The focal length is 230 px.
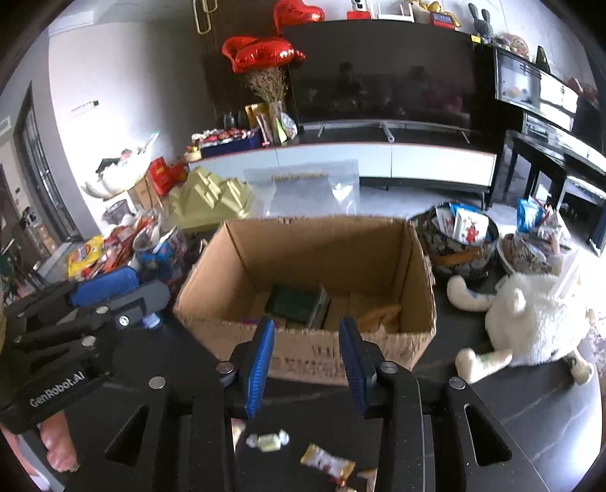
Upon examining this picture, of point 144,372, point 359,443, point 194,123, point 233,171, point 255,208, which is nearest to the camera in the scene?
point 359,443

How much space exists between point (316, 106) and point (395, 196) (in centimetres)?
76.0

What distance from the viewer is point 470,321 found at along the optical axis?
29.1 centimetres

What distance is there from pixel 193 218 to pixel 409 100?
55.65 inches

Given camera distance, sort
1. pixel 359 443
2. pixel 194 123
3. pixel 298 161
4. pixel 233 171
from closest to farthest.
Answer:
pixel 359 443 → pixel 298 161 → pixel 233 171 → pixel 194 123

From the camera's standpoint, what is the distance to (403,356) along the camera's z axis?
17.0 centimetres

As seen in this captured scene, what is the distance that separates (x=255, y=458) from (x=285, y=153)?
1319 millimetres

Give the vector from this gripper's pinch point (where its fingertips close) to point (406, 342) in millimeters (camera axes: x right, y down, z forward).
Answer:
(72, 23, 22)

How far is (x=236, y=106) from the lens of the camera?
52.67 inches

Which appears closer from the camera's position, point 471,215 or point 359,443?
point 359,443

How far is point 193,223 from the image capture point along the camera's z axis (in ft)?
1.366

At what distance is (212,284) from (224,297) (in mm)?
35

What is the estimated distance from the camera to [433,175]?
1.118 meters

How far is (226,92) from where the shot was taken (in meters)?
1.269

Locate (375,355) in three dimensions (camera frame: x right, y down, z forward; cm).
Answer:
(2.8, 3.9, 8.8)

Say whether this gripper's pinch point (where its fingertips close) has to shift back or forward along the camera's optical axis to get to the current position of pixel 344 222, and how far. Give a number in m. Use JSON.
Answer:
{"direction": "forward", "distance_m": 0.134}

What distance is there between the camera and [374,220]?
9.94 inches

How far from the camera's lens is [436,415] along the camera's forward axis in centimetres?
6.1

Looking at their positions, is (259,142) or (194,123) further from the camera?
(194,123)

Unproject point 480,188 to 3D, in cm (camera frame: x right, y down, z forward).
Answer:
(105.2, -43.5, 107.3)

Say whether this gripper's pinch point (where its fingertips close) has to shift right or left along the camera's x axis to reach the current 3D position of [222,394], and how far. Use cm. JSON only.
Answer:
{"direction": "left", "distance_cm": 2.8}

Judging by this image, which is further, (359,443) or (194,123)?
(194,123)

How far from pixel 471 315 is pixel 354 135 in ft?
3.984

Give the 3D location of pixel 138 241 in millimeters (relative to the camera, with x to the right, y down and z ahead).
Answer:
(-309, -35, 347)

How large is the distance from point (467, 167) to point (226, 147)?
1431mm

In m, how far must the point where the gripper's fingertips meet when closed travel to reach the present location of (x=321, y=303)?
0.213

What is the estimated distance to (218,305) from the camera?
277 millimetres
